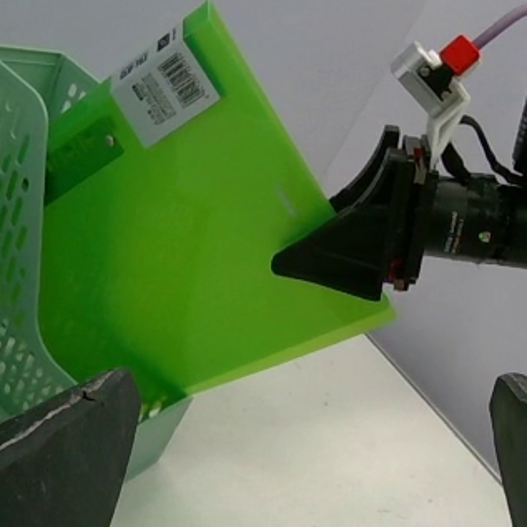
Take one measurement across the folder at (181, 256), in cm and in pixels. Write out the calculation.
Real size: about 24.2 cm
Edges: (91, 90), (245, 374)
Size in pixels = sqrt((245 - 91)^2 + (374 - 90)^2) = 323 px
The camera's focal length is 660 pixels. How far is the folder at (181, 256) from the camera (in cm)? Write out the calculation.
Distance = focal length * real size / size in pixels = 660 * 24.2 / 323 = 49.4 cm
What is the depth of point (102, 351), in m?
0.564
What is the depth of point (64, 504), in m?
0.113
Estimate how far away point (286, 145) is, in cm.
43.7
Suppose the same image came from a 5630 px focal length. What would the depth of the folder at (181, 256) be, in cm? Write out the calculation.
Distance = focal length * real size / size in pixels = 5630 * 24.2 / 323 = 421.8 cm
